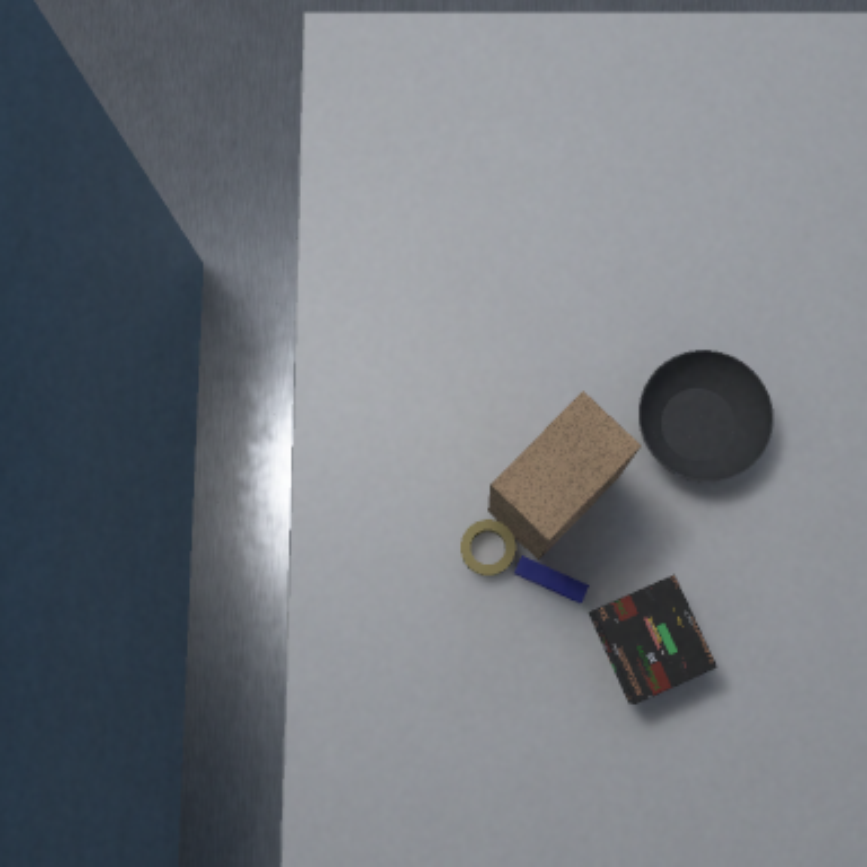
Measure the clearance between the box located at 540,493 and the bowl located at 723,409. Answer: 30 millimetres
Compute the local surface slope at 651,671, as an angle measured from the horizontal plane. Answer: 0 degrees
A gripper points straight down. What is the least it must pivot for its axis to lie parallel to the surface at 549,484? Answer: 90 degrees
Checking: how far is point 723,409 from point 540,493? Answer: 264 millimetres
